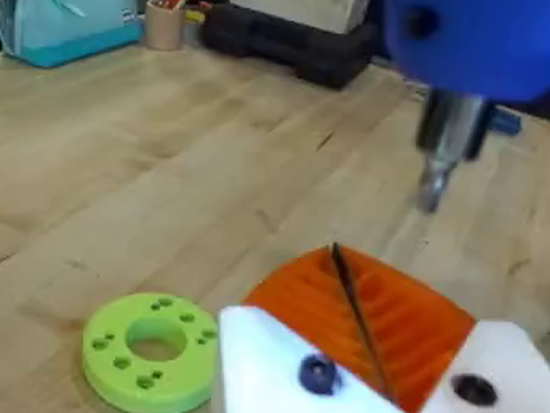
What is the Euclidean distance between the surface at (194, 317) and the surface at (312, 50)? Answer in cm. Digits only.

53.9

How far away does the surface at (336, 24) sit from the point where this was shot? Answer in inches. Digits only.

33.1

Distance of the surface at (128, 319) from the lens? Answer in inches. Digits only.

13.8

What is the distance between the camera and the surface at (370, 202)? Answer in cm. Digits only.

58.0

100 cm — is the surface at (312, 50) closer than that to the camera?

yes

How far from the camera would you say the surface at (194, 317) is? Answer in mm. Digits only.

367

